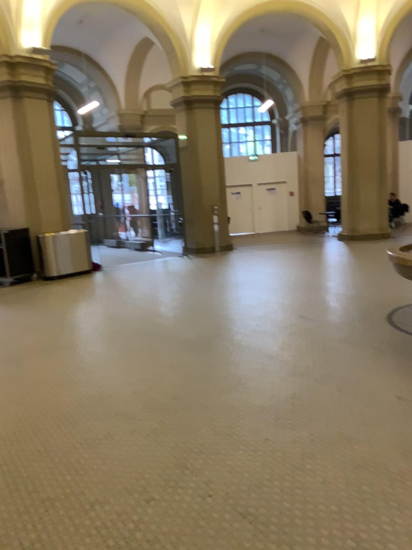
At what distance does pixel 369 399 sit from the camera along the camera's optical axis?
128 inches

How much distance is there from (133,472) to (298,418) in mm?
1148

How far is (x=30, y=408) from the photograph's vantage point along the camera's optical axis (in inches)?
137

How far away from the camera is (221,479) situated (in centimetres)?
246

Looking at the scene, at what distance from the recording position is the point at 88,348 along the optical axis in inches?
191

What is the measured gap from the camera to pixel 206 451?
2738 millimetres

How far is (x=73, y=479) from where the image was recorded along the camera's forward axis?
2.56 metres

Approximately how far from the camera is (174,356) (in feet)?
14.6

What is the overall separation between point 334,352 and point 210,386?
1.29m

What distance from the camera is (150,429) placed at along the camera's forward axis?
9.97 ft

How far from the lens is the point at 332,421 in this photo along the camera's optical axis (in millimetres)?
2988

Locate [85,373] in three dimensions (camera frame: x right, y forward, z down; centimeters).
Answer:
(-110, 413, 91)

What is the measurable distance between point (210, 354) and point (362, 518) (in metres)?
2.47

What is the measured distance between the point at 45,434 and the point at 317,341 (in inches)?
106

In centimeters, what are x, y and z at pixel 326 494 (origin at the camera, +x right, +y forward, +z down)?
(60, 229, 111)

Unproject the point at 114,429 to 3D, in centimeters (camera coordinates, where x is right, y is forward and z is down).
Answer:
(-63, 307, 106)

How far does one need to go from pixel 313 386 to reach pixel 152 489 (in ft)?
5.27
